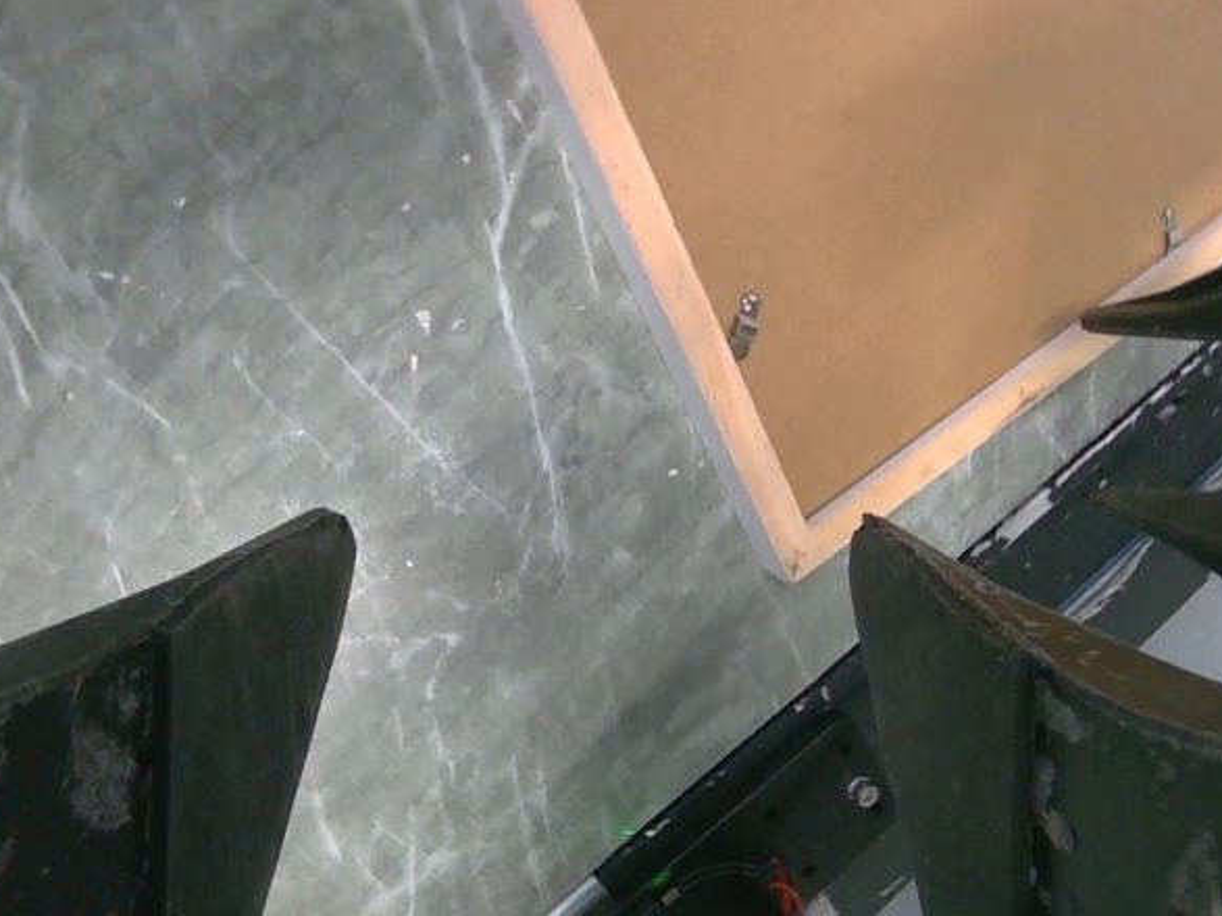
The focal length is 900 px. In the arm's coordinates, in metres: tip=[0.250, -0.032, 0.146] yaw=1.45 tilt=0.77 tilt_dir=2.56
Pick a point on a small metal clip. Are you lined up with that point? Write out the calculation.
Small metal clip: pixel (742, 334)
Where the gripper would land if lowered vertically: (433, 390)
Error right in the image ≈ 0.100 m
Error up in the image ≈ 0.014 m
Image right, in the arm's axes = (cos(yaw), sin(yaw)) = (cos(1.45), sin(1.45)) = (0.121, 0.993)
Image up, in the arm's axes = (-sin(yaw), cos(yaw)) = (-0.993, 0.121)
Move = error right · image right + error up · image up = 0.100 · (0.121, 0.993) + 0.014 · (-0.993, 0.121) = (-0.002, 0.101) m
New position = tip + move = (0.250, -0.032) + (-0.002, 0.101) = (0.248, 0.069) m
Distance to move = √((-0.002)² + 0.101²) = 0.101 m
Lined up (within 0.02 m)? 0.101 ≥ 0.02, so no
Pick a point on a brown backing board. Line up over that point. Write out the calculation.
Brown backing board: pixel (931, 94)
Where the gripper would land if lowered vertically: (433, 390)
Error right in the image ≈ 0.173 m
Error up in the image ≈ 0.096 m
Image right, in the arm's axes = (cos(yaw), sin(yaw)) = (cos(1.45), sin(1.45)) = (0.121, 0.993)
Image up, in the arm's axes = (-sin(yaw), cos(yaw)) = (-0.993, 0.121)
Move = error right · image right + error up · image up = 0.173 · (0.121, 0.993) + 0.096 · (-0.993, 0.121) = (-0.074, 0.183) m
New position = tip + move = (0.250, -0.032) + (-0.074, 0.183) = (0.176, 0.151) m
Distance to move = √((-0.074)² + 0.183²) = 0.197 m
Lined up before the move (within 0.02 m)? 0.197 ≥ 0.02, so no
